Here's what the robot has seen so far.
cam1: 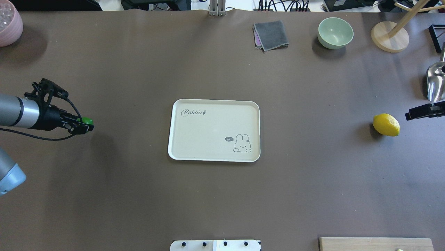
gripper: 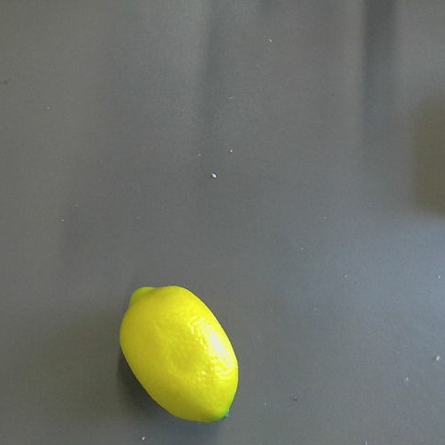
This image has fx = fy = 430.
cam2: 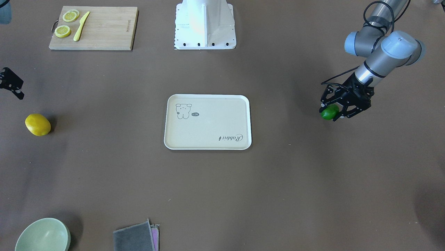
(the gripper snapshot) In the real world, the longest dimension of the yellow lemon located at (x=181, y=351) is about 9.3 cm.
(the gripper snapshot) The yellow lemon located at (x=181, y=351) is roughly 5.9 cm across.
